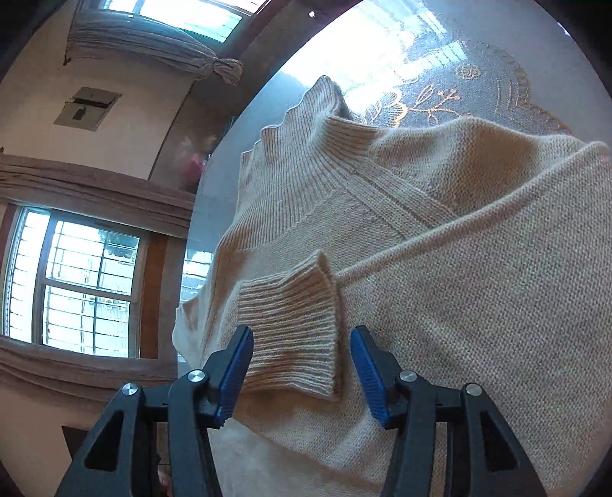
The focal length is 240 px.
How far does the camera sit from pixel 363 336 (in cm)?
10.2

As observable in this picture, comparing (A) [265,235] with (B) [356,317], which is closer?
(B) [356,317]

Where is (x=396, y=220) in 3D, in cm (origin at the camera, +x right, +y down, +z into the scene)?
(5.3, -2.6, 12.6)

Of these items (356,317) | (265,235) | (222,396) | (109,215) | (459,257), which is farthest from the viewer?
(109,215)

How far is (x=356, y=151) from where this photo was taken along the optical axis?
0.157 metres

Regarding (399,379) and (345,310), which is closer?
(399,379)

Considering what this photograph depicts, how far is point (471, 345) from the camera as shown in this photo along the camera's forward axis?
81 millimetres

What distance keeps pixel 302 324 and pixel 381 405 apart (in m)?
0.091

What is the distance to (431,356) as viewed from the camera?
0.094m

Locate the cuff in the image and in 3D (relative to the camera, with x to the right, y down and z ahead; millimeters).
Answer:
(294, 337), at (-6, 47, 152)

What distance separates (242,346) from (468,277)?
0.357ft

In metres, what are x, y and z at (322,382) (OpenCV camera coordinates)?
(0.011, 0.071, 0.133)

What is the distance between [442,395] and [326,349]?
8.4cm

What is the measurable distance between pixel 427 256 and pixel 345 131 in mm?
113

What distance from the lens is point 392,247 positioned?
124mm

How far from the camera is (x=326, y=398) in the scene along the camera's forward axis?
0.428 ft

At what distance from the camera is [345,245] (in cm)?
15.3

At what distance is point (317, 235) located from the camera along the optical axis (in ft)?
0.571
